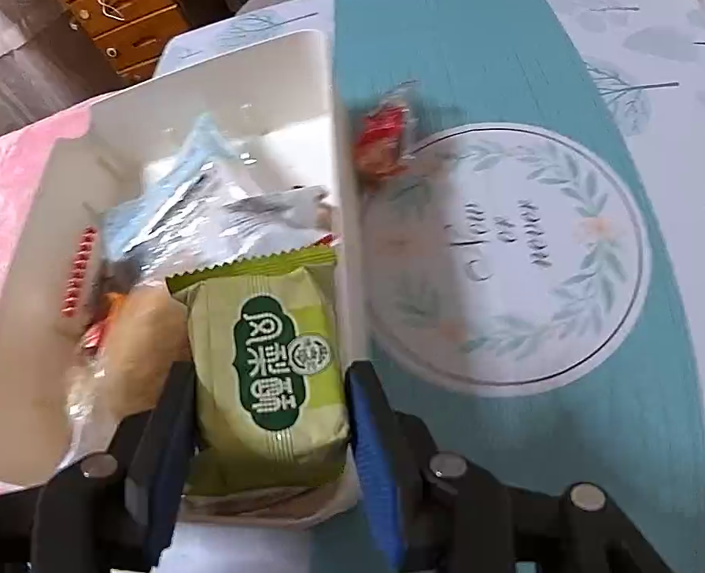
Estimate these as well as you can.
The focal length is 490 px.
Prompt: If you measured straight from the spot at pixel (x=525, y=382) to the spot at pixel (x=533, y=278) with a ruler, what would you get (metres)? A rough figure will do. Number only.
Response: 0.07

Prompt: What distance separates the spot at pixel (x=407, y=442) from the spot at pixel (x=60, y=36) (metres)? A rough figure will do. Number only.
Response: 1.63

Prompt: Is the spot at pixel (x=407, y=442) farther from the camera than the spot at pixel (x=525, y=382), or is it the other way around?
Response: spot at pixel (x=525, y=382)

